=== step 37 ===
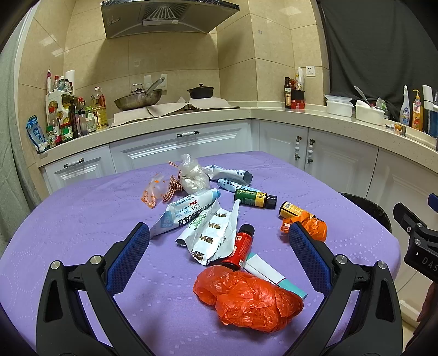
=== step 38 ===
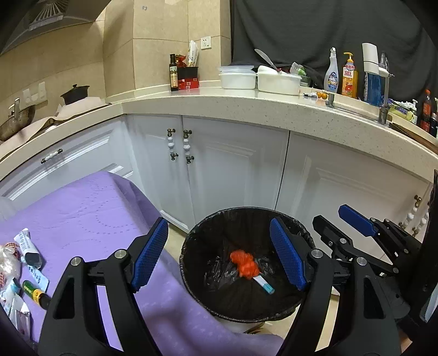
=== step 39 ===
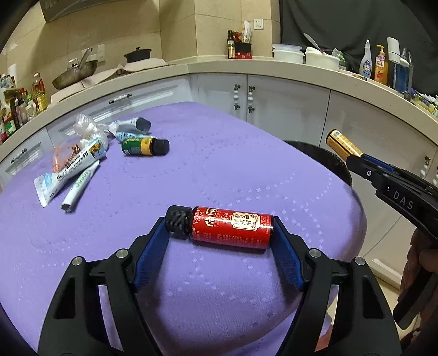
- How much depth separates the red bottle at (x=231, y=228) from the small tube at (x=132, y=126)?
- Depth difference is 13.6 cm.
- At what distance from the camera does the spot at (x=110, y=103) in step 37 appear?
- Roughly 99.5 cm from the viewpoint.
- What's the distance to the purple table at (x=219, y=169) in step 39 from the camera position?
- Somewhere near 18.0 cm.
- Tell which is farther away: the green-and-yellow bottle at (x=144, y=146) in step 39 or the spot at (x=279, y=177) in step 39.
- The green-and-yellow bottle at (x=144, y=146) in step 39 is farther.
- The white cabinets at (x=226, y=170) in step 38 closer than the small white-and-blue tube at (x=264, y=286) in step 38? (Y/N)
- N
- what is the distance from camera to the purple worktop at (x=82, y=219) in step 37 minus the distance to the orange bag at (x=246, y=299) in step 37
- The purple worktop at (x=82, y=219) in step 37 sits 14.5 cm further back.
